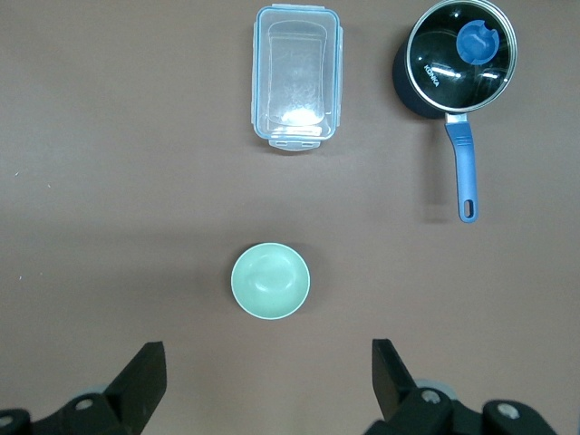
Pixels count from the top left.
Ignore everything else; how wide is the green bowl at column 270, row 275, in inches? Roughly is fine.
5 in
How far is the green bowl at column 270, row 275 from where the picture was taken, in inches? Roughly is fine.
25 in
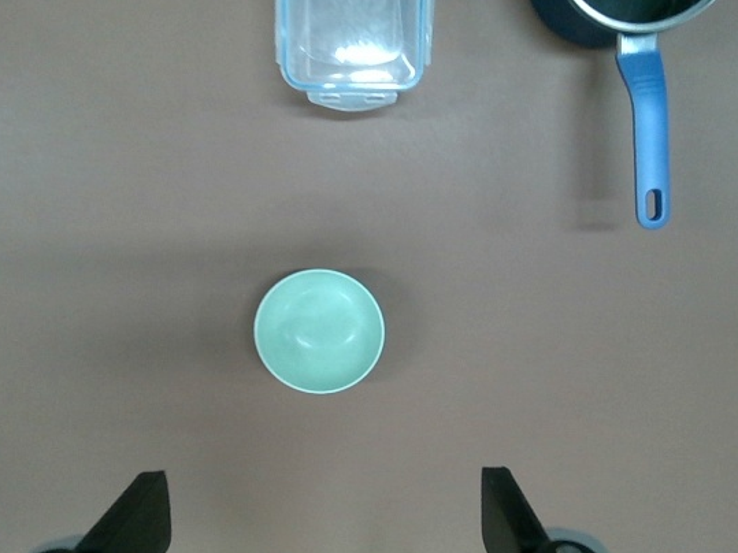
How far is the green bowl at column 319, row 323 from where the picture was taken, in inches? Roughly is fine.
23 in
